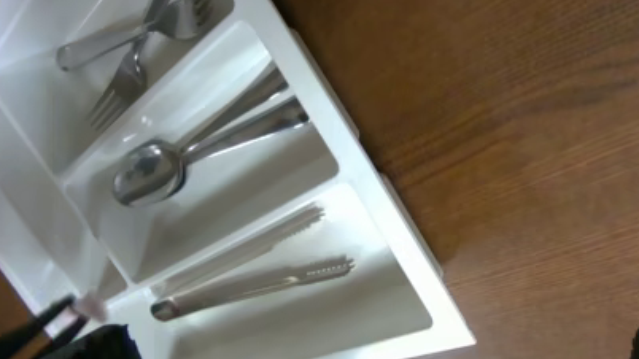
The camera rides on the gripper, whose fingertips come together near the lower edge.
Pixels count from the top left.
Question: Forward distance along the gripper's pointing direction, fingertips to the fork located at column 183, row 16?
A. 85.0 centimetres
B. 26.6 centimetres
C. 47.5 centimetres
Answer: B

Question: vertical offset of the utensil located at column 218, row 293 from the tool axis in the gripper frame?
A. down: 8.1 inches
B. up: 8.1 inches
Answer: A

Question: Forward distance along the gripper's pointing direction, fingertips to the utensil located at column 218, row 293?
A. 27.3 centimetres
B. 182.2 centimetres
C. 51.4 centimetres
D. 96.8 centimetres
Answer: A

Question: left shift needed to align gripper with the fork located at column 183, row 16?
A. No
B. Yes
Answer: B

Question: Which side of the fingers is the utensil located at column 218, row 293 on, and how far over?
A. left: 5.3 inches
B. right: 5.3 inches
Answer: A

